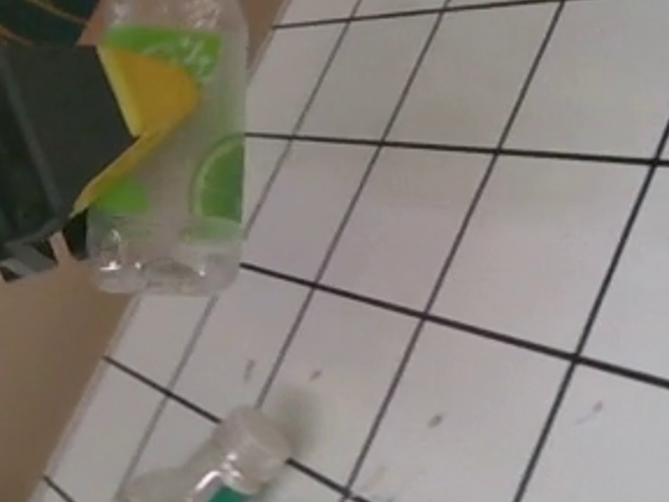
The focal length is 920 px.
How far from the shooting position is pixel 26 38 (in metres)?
0.726

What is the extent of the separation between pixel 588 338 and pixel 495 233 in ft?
0.293

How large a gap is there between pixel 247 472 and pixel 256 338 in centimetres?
10.7

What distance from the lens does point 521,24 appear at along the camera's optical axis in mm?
538

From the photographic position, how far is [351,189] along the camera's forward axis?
1.915 feet

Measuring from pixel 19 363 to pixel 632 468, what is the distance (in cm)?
53.3

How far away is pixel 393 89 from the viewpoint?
23.66 inches

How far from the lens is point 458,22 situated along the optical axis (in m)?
0.582

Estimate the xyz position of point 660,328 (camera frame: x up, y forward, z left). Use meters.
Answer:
(-0.033, 0.386, -0.138)

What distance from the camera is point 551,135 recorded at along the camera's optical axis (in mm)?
481

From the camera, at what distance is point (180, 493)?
1.619 feet

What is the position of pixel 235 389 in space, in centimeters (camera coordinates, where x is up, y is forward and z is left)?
(-8.7, 57.7, 6.2)

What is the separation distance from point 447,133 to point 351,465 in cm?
20.0

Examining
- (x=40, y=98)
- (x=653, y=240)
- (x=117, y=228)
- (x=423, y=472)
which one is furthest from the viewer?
(x=423, y=472)

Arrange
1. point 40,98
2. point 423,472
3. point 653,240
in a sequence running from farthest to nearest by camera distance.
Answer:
point 423,472 > point 653,240 > point 40,98

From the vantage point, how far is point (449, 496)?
424 millimetres

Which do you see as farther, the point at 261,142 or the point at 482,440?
the point at 261,142

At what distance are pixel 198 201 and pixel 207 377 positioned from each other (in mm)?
282

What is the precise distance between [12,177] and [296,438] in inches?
10.13

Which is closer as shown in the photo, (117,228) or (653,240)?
(117,228)

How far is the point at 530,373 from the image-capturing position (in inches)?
16.66

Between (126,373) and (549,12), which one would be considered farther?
(126,373)

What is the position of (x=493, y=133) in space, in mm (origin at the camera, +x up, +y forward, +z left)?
(66, 514, -89)
